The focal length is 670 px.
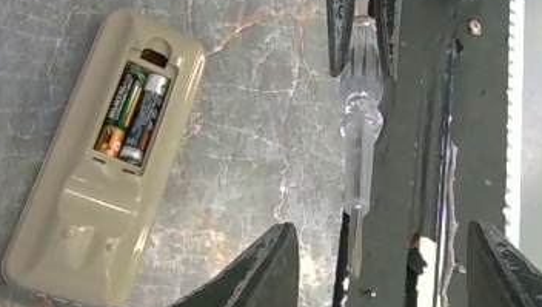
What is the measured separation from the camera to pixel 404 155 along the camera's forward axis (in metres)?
0.39

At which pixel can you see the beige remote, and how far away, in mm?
(86,198), 283 mm

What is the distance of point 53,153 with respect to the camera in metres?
0.29

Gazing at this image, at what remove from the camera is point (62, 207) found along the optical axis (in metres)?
0.28

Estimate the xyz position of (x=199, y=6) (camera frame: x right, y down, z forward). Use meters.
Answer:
(-0.036, -0.076, 0.358)

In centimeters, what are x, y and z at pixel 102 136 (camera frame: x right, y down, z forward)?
(-6.9, -0.7, 29.7)

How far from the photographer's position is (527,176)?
43.4 cm

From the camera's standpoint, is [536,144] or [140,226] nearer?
[140,226]

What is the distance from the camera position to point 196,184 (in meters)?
0.33

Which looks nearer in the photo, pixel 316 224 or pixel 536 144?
pixel 316 224

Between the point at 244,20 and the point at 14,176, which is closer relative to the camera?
the point at 14,176

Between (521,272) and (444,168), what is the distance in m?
0.30

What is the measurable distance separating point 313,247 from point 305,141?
0.190ft

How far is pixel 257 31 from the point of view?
1.213ft

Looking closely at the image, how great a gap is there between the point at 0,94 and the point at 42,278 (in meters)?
0.08

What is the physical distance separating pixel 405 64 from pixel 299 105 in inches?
3.38

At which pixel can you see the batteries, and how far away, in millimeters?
[128, 110], 305 millimeters

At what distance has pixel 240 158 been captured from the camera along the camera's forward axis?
34.5 centimetres

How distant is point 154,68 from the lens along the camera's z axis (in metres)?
0.32
